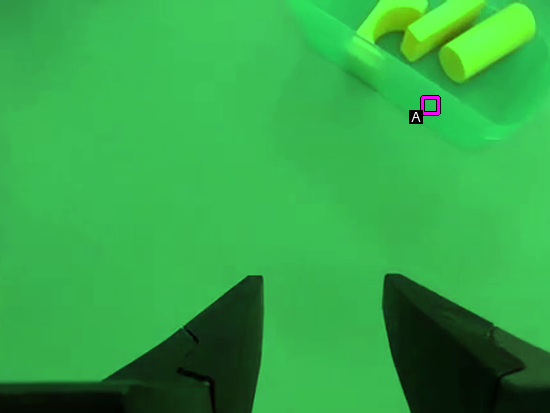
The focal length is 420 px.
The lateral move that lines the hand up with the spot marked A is 8.6 centimetres to the right.
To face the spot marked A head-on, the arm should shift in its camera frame up.
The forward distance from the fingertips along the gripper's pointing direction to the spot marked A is 20.9 centimetres.
